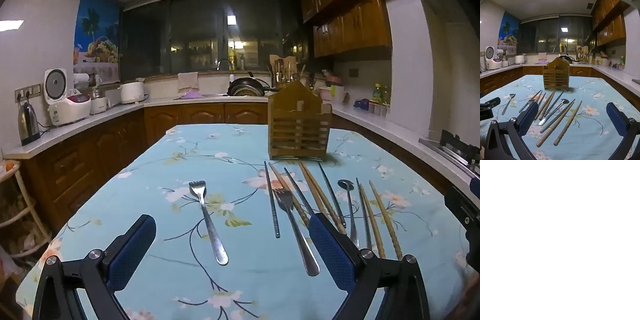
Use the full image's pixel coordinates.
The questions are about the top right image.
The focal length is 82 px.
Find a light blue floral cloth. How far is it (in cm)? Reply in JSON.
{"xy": [596, 94], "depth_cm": 41.5}
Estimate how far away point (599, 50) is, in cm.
203.7
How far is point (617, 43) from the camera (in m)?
1.189
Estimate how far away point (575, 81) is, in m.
0.627
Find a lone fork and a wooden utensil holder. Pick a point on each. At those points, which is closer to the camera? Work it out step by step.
Lone fork: at (508, 103), depth ≈ 26.6 cm
Wooden utensil holder: at (556, 78), depth ≈ 44.1 cm
Comparison: 26.6 < 44.1
Closer: lone fork
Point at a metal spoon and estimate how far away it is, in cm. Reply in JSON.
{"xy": [554, 111], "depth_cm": 26.8}
